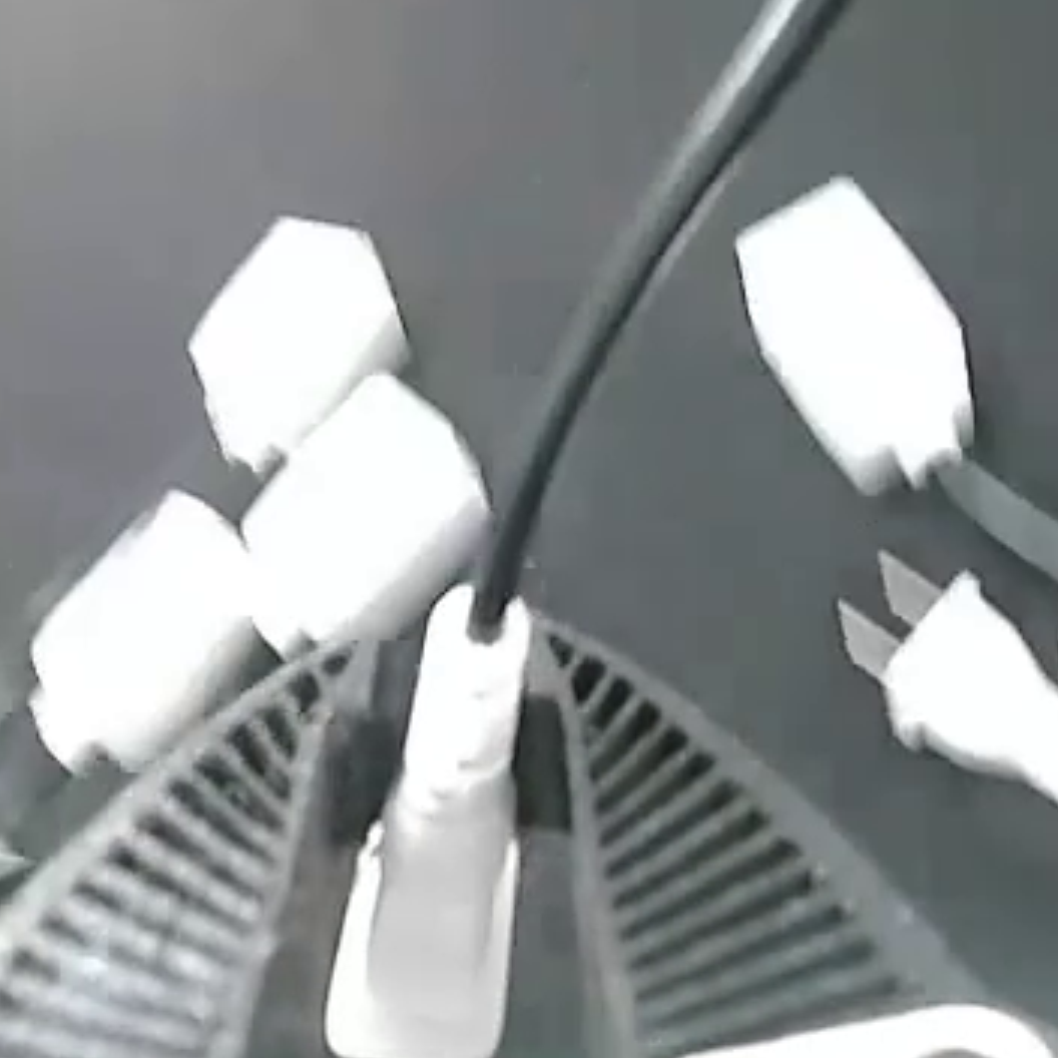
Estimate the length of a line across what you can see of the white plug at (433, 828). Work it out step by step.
Physical size ≈ 1.3 cm
Endpoints: (375, 821), (519, 839)
Apparent size = sqrt((519 - 375)^2 + (839 - 821)^2) = 145 px
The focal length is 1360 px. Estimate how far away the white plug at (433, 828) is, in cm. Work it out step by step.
Depth = focal length * physical size / apparent size = 1360 * 1.3 / 145 = 12.2 cm
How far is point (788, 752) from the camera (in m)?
0.248
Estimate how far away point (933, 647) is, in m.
0.241
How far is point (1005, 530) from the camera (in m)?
0.256
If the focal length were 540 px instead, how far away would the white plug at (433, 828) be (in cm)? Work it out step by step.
Depth = focal length * physical size / apparent size = 540 * 1.3 / 145 = 4.8 cm
